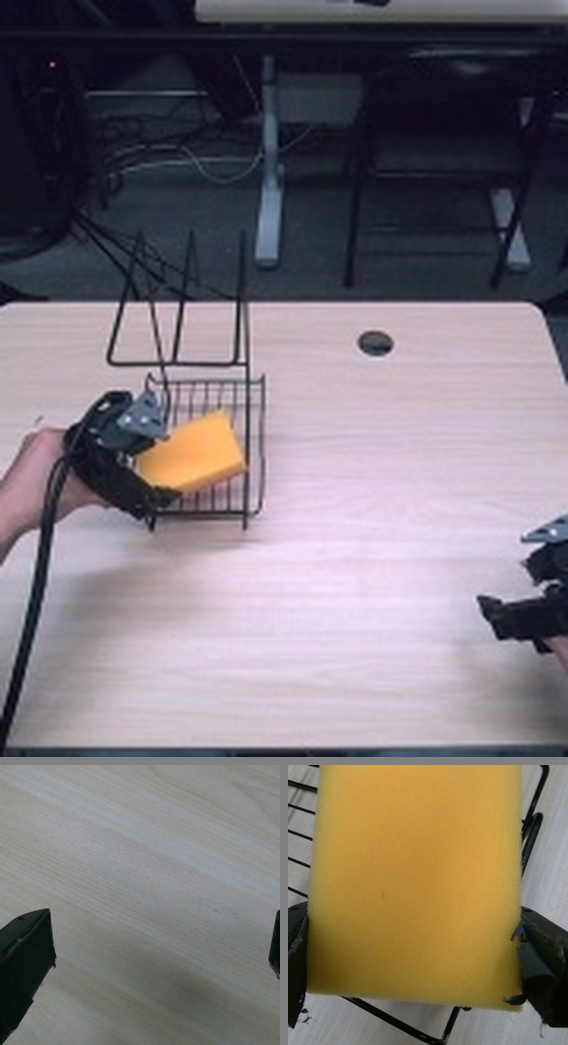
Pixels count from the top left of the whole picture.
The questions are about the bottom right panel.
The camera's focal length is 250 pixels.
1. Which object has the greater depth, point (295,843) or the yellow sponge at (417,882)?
Point (295,843).
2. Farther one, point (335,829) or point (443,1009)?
Point (443,1009).
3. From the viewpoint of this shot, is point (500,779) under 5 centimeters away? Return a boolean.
False
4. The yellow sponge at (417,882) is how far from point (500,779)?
4.4 centimeters.
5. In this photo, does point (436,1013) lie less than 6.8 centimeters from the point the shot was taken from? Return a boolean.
False
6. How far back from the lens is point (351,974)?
7.9 centimeters.
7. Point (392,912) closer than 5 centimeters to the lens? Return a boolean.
False
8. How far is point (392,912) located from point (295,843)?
15.8 centimeters.
